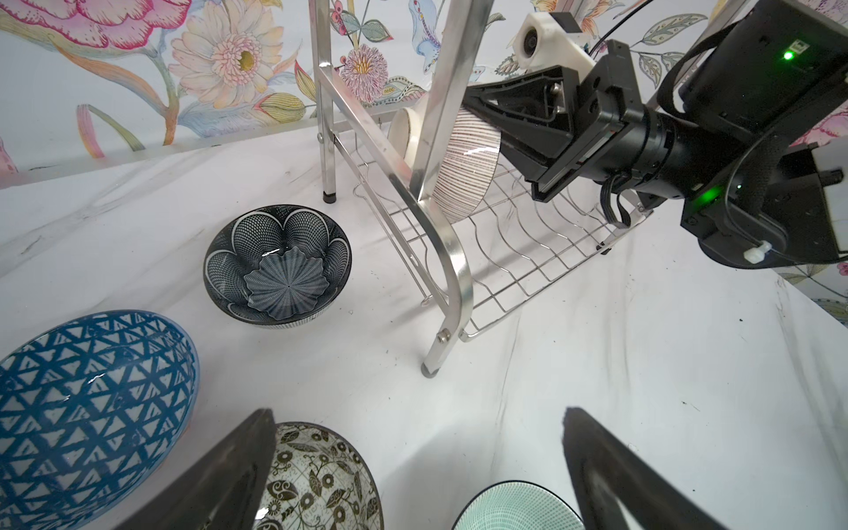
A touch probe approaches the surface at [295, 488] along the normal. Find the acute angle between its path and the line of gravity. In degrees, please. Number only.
21
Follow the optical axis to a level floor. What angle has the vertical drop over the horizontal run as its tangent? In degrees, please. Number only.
54
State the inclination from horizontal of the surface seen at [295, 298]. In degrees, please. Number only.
10
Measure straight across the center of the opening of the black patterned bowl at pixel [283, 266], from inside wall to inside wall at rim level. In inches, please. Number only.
4
